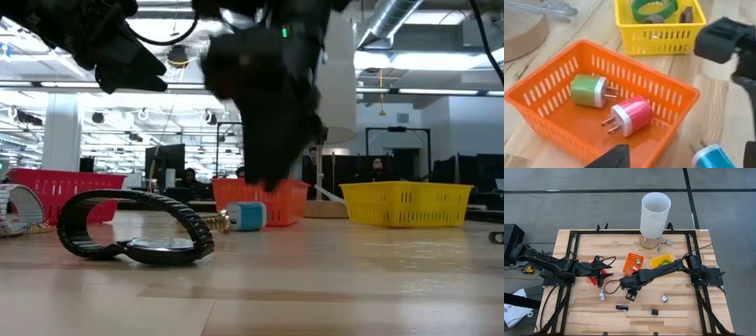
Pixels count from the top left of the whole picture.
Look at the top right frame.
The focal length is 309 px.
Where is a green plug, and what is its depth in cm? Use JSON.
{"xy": [588, 90], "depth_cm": 33.3}
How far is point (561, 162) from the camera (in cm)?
30.3
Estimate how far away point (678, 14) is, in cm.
47.2
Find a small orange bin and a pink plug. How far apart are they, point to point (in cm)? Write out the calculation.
Small orange bin: at (552, 108), depth ≈ 33.5 cm
Pink plug: at (626, 114), depth ≈ 30.8 cm
Difference in the image plane ≈ 8.4 cm
Depth difference = 33.5 - 30.8 = 2.7 cm
Distance = √(difference in the image plane² + depth difference²) = √(8.4² + 2.7²) = 8.8 cm
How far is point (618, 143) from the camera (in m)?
0.32
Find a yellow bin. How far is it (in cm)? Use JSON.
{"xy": [633, 32], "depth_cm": 38.9}
